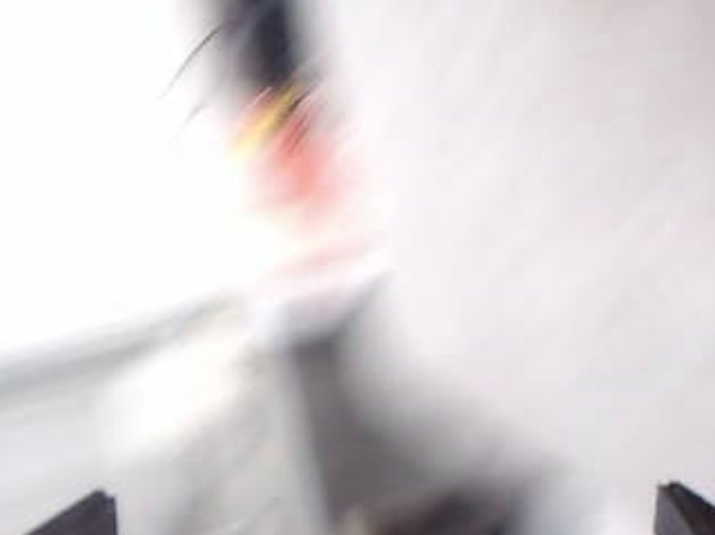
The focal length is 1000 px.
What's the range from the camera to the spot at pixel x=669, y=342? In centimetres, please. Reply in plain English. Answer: The range from the camera to the spot at pixel x=669, y=342 is 36.5 centimetres.
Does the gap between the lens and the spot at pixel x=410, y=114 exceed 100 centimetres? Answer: nope
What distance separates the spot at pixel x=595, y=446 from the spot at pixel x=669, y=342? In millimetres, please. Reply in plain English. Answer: The segment joining the spot at pixel x=595, y=446 and the spot at pixel x=669, y=342 has a length of 104 millimetres.
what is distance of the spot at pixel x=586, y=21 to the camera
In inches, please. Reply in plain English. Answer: In camera coordinates, the spot at pixel x=586, y=21 has a depth of 14.5 inches.
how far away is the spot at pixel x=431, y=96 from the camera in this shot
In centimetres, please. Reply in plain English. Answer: The spot at pixel x=431, y=96 is at a depth of 57.0 centimetres.
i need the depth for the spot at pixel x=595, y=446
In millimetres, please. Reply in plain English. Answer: In camera coordinates, the spot at pixel x=595, y=446 has a depth of 454 millimetres.
